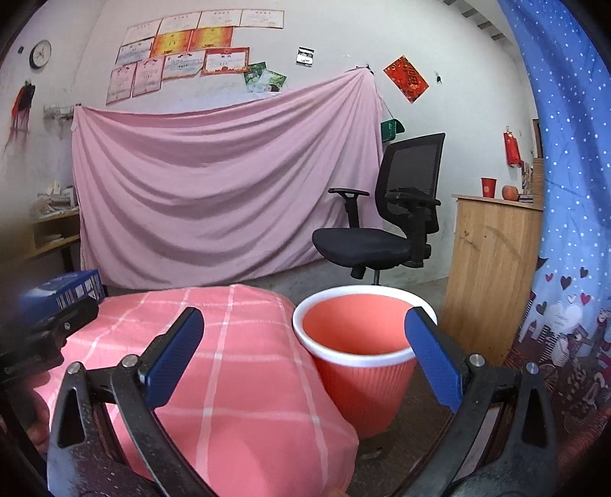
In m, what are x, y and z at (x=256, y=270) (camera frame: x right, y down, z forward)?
(-0.240, 0.140, 1.229)

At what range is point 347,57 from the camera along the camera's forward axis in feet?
3.79

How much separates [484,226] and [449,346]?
0.77 metres

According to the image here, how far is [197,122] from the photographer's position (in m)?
1.02

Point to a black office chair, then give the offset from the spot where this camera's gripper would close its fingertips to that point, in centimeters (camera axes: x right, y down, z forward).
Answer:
[369, 245], offset (24.7, -3.0, 70.3)

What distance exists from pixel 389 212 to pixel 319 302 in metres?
0.83

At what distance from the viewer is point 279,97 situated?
1094mm

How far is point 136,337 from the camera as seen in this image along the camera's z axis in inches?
10.76

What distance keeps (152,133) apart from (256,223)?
76.2cm

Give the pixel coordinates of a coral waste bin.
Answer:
(357, 352)

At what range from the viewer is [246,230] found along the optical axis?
1.19m

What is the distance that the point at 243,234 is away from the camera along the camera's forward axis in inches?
46.55

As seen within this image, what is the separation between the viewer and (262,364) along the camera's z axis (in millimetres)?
252

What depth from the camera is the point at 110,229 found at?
37.28 inches

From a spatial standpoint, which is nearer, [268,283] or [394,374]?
[394,374]

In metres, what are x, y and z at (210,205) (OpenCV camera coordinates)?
(-0.460, -0.195, 1.110)

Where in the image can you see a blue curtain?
[565,191]

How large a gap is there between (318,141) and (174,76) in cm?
95.6

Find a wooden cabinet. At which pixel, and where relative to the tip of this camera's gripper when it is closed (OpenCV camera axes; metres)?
[492,275], offset (0.625, 0.068, 0.445)

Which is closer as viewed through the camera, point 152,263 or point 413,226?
point 413,226

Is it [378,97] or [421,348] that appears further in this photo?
[378,97]
